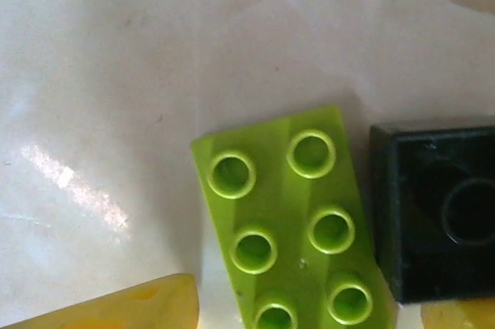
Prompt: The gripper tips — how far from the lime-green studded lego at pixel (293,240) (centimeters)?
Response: 1.9 cm

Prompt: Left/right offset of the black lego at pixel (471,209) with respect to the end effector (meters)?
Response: 0.029 m to the right

